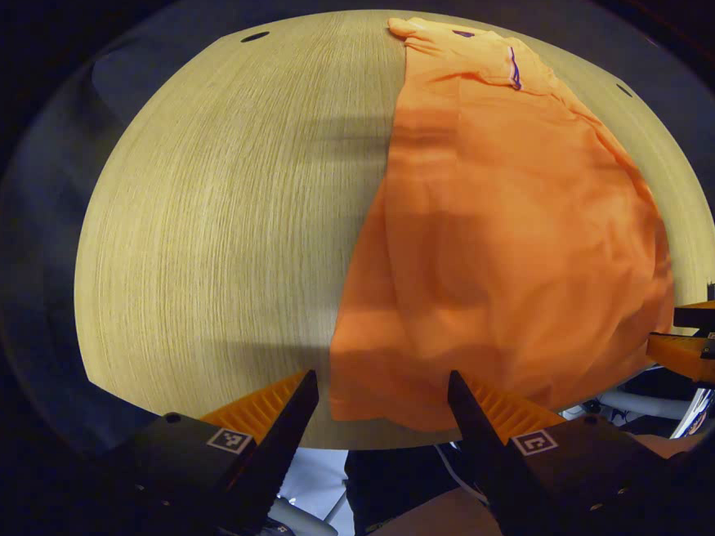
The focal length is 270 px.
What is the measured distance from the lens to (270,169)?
0.169 m

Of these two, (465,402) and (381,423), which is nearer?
(465,402)

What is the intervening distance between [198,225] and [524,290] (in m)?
0.234

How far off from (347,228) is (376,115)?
11.2 centimetres

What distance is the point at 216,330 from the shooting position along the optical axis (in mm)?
152

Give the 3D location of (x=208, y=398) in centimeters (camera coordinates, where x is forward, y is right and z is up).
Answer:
(14.4, -11.0, -10.5)

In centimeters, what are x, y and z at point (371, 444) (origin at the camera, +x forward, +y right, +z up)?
(14.2, 0.6, -13.9)

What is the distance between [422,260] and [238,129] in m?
0.195

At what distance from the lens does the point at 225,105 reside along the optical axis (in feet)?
0.611

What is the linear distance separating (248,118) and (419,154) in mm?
154

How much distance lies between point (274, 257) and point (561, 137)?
285 millimetres

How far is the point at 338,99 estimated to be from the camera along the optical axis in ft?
0.586

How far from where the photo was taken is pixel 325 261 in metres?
0.158

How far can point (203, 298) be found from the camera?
15.5 centimetres

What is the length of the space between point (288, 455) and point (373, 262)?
12.9 cm

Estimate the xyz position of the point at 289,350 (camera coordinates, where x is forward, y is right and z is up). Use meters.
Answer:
(0.149, -0.042, -0.057)

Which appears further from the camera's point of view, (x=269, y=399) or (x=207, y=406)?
(x=207, y=406)

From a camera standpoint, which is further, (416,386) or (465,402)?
(416,386)

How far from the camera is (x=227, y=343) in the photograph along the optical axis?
150 mm

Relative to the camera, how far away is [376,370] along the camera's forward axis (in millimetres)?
145

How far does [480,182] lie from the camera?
16.0 cm
